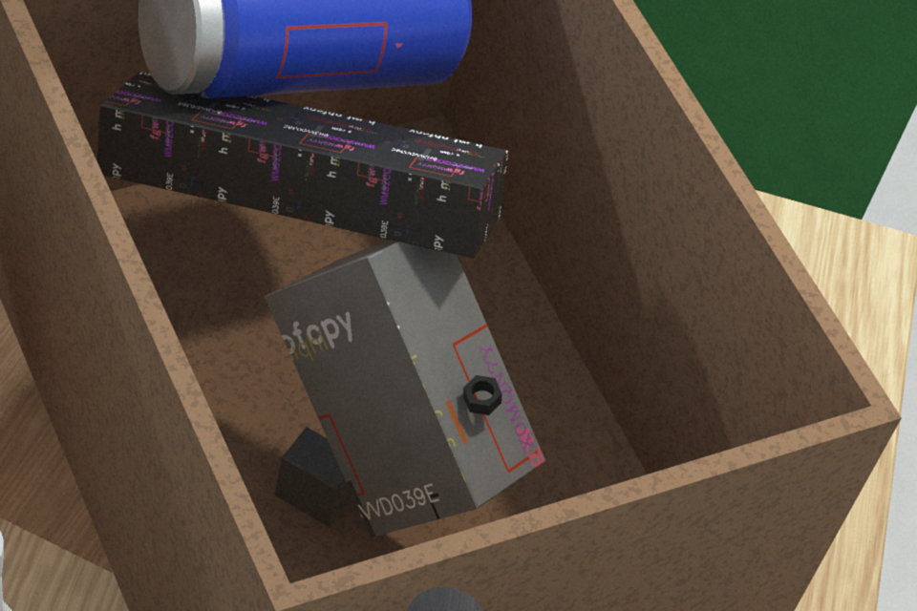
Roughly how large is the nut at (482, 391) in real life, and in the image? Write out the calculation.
Physical size: about 1.8 cm
Edge pixels: (480, 413), (484, 376)
Size in pixels = sqrt((484 - 480)^2 + (413 - 376)^2) = 37 px
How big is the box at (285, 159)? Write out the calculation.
Physical size: about 19.7 cm
Edge pixels: (99, 120), (501, 206)
Size in pixels = sqrt((501 - 99)^2 + (206 - 120)^2) = 411 px
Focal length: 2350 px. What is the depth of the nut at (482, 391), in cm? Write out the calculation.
Distance from the camera = focal length * physical size / size in pixels = 2350 * 1.8 / 37 = 114.3 cm
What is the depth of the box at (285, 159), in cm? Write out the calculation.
Distance from the camera = focal length * physical size / size in pixels = 2350 * 19.7 / 411 = 112.6 cm
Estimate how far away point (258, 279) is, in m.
1.303
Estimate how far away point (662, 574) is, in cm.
106.5
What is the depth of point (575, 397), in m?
1.290
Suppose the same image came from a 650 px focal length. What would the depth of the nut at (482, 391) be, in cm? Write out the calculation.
Distance from the camera = focal length * physical size / size in pixels = 650 * 1.8 / 37 = 31.6 cm
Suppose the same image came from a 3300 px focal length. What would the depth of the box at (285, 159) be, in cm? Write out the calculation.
Distance from the camera = focal length * physical size / size in pixels = 3300 * 19.7 / 411 = 158.2 cm
